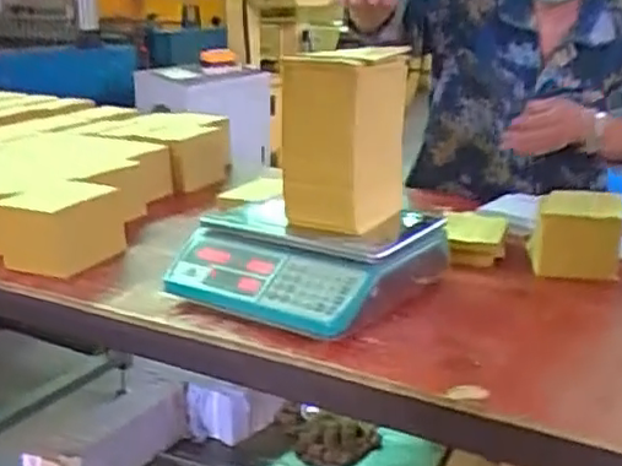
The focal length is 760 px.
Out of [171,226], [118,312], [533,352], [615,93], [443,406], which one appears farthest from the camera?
[615,93]

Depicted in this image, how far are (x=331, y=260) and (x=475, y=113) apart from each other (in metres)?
0.689

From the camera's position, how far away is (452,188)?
1644 mm

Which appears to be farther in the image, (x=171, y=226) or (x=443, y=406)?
(x=171, y=226)

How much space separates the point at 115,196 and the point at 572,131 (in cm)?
82.0

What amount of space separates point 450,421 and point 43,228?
2.124 feet

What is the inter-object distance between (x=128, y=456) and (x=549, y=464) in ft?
3.287

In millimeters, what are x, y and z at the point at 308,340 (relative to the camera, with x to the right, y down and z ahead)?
(-3, 130, 912)

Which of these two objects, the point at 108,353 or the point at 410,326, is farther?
the point at 108,353

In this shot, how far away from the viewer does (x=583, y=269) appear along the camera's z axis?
119.6cm

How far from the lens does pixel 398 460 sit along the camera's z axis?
158.4 cm

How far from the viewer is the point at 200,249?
1.019 meters

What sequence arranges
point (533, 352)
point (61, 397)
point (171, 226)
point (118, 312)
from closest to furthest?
point (533, 352) → point (118, 312) → point (171, 226) → point (61, 397)

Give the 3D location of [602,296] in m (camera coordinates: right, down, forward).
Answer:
(0.421, 0.092, 1.093)

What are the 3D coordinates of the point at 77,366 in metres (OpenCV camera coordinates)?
(-0.686, 0.392, 2.214)

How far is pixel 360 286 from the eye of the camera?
93.7 centimetres

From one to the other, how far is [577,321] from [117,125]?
108.7 centimetres

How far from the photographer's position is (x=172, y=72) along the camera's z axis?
266.0cm

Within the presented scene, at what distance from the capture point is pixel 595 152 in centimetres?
141.2

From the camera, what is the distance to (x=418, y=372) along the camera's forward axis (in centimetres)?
89.0

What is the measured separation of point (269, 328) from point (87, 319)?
0.261 meters

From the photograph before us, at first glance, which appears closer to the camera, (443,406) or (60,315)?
(443,406)

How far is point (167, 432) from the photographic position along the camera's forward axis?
158.1 cm
